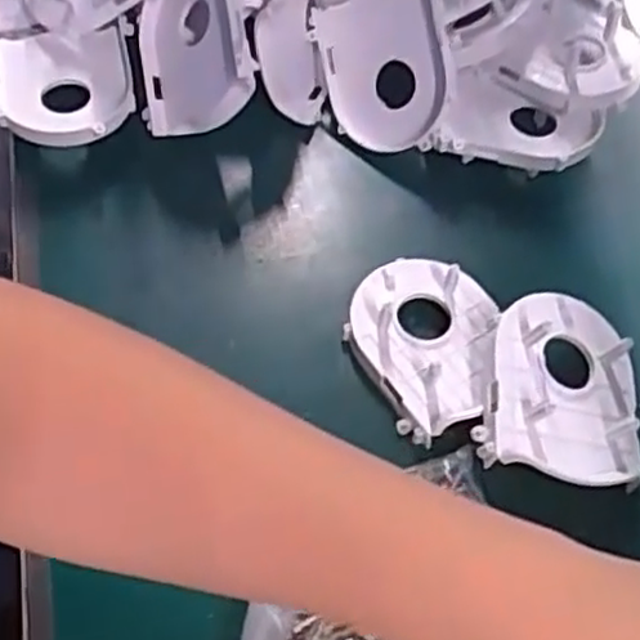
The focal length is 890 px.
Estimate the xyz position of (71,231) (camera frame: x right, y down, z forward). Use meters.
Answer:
(-0.123, -0.044, 0.440)

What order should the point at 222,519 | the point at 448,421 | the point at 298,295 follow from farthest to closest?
1. the point at 298,295
2. the point at 448,421
3. the point at 222,519

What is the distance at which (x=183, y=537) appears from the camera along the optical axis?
10.55 inches

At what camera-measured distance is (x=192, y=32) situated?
43.1 cm

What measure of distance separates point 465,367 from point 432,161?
0.393 feet

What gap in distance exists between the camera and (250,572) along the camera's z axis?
0.26 meters

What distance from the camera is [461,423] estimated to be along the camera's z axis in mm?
358

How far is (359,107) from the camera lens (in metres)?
0.45

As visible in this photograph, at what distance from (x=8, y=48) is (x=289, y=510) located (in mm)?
304

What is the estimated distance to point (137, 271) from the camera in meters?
0.43

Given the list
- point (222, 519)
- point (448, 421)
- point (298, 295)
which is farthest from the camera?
point (298, 295)

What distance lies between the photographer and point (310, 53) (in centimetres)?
45.3

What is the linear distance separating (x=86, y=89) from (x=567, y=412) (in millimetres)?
268

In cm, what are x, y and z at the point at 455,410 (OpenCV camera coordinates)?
(5.5, 3.7, 36.7)

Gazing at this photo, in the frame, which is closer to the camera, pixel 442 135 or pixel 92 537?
pixel 92 537

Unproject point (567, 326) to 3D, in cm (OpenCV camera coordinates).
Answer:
(10.3, 0.3, 37.4)

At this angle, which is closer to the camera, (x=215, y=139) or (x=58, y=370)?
(x=58, y=370)

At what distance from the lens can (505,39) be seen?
1.411 ft

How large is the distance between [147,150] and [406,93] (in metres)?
0.13

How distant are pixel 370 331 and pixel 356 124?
12.3 cm

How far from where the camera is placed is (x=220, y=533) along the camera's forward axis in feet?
0.86

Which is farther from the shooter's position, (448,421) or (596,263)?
(596,263)

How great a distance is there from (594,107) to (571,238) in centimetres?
6.5
